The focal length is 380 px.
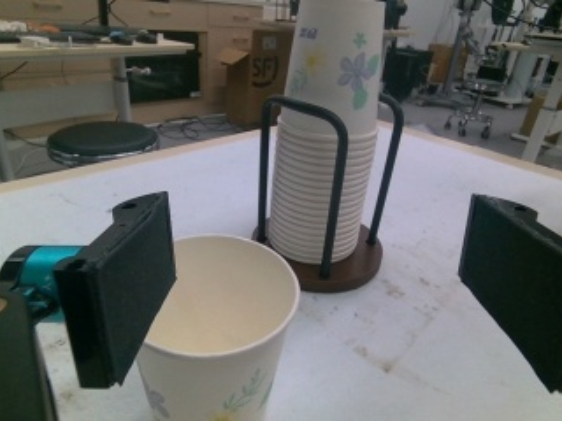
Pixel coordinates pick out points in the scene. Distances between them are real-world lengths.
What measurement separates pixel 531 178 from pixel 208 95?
8.629 feet

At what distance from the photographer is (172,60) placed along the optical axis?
8.603ft

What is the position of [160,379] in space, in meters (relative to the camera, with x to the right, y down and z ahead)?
(-0.044, 0.062, 0.139)

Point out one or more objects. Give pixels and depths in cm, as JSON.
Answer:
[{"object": "cup", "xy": [213, 327], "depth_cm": 18.2}]

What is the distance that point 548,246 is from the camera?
73 mm

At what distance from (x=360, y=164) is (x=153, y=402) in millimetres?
187

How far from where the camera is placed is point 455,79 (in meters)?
4.375

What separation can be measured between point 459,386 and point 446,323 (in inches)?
2.02

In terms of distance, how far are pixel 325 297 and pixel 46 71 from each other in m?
1.954

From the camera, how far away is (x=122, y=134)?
1178mm

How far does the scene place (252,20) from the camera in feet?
9.306

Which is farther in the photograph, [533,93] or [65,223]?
[533,93]

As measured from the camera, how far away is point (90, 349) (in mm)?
68

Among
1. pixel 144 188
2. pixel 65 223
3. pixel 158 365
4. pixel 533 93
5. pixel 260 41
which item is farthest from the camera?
pixel 533 93

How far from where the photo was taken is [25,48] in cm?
116.4

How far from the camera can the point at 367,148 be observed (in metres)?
0.260

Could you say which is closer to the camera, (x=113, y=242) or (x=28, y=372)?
(x=28, y=372)

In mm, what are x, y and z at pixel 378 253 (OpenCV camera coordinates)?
(79, 35, 309)
